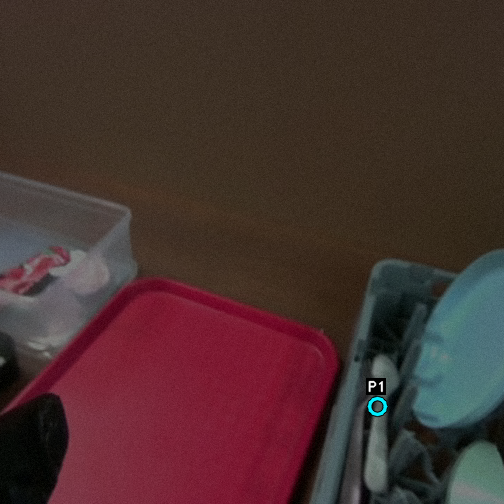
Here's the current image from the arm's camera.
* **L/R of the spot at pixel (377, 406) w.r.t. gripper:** Right
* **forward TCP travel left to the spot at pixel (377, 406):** 28 centimeters
